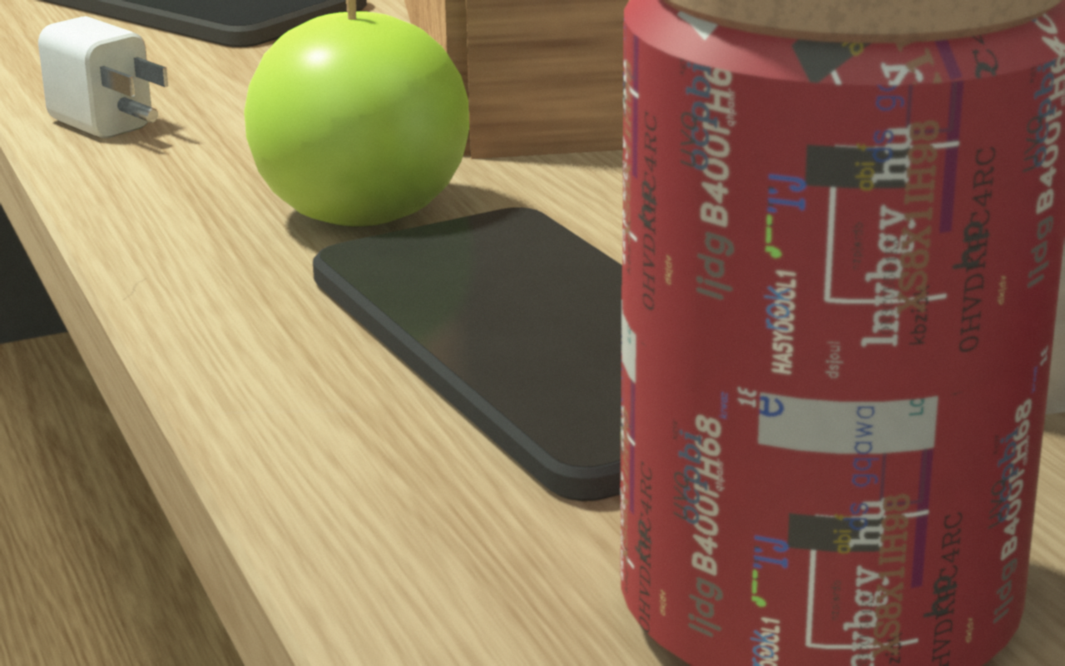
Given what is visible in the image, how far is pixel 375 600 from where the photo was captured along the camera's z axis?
0.387 meters

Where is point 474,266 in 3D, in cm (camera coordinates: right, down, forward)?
(-1.5, -1.7, 51.5)

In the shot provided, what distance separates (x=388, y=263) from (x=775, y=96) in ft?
0.750

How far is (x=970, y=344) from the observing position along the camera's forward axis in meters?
0.321

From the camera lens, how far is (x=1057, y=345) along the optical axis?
17.58 inches

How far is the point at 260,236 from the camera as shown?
1.830ft

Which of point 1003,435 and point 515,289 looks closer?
point 1003,435

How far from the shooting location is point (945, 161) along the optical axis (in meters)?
0.304

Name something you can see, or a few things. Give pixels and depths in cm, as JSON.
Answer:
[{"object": "phone", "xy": [502, 333], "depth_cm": 47.8}]

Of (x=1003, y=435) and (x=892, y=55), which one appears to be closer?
(x=892, y=55)

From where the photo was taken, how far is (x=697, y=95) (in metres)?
0.311

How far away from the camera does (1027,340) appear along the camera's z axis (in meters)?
0.330

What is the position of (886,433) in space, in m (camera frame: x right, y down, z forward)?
(0.058, 0.016, 0.323)

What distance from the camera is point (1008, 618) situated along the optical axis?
35.7 centimetres

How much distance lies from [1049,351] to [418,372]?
0.176 metres

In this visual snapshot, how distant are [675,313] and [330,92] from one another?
8.70 inches

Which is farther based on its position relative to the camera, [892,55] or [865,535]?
[865,535]

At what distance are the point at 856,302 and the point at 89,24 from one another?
1.280 ft
